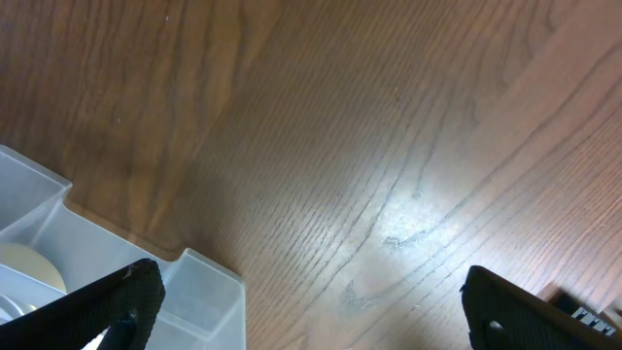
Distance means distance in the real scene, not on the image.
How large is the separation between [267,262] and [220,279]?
46 millimetres

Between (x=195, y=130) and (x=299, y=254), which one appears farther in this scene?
(x=299, y=254)

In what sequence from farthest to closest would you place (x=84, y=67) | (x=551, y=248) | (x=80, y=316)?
(x=551, y=248)
(x=84, y=67)
(x=80, y=316)

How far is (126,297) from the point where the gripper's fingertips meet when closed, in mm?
48

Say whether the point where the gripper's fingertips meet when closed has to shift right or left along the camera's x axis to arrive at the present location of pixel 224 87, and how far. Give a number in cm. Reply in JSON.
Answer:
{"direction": "left", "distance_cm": 6.2}

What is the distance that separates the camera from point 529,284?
323mm

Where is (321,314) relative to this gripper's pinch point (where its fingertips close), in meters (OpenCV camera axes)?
(0.013, 0.106, 0.219)

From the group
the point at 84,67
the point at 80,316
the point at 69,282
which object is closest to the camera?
the point at 80,316

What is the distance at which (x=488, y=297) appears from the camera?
82 mm

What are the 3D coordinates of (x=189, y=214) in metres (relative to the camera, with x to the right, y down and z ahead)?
(-0.101, 0.034, 0.266)

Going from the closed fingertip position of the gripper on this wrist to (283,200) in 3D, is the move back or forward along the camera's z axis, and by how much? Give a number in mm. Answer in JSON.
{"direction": "forward", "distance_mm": 174}

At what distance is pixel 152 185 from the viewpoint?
0.26 m

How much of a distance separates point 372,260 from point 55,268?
0.923ft

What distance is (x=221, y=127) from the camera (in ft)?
0.80

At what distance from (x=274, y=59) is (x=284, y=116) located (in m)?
0.04

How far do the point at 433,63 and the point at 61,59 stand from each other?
0.27 meters

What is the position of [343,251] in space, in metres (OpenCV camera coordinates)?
(0.033, 0.071, 0.291)

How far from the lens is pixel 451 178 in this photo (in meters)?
0.28

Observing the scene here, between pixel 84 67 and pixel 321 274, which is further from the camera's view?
pixel 321 274

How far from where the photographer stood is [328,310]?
0.31 m

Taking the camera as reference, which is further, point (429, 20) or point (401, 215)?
point (401, 215)

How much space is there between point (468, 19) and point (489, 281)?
21.9cm

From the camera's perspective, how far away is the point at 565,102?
260mm

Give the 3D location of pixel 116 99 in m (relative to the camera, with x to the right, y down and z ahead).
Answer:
(-0.142, -0.055, 0.231)

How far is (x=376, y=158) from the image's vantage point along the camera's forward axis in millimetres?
263

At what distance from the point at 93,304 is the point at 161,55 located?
0.659ft

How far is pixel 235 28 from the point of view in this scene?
22.1 centimetres
